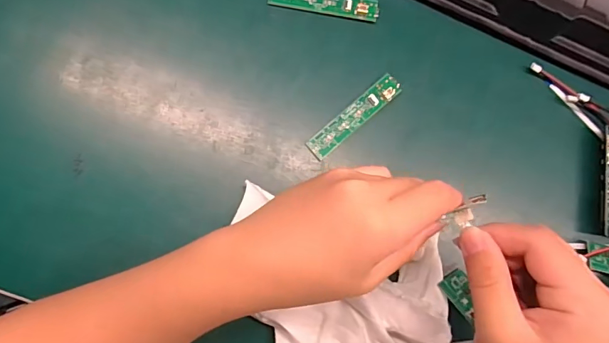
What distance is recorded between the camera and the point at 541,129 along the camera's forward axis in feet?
1.089

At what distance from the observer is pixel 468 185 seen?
0.317m

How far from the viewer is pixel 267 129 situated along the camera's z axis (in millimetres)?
298

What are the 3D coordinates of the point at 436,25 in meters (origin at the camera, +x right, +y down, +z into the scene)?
(0.103, -0.114, 0.325)

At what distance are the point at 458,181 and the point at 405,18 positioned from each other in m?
0.132

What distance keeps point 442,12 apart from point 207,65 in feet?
0.618

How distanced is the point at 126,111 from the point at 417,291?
0.237 m

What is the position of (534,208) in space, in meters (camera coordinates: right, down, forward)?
(0.177, 0.028, 0.323)

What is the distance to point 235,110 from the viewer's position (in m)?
0.297

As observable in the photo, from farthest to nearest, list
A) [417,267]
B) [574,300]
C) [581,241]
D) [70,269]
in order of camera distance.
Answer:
[581,241], [417,267], [70,269], [574,300]

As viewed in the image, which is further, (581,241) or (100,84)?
(581,241)

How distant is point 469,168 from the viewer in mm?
318

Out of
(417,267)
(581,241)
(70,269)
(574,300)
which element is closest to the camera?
(574,300)

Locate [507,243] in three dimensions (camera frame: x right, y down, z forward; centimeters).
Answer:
(9.8, 3.5, 20.3)

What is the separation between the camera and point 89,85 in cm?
28.3

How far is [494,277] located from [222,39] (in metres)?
0.235

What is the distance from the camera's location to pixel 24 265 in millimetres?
258

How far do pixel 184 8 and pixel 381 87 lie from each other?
0.157 meters

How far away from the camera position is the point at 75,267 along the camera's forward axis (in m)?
0.259

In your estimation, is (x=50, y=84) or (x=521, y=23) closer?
(x=50, y=84)

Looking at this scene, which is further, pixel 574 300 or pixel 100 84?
pixel 100 84

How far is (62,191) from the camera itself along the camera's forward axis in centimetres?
27.4

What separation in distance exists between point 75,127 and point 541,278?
0.291 m
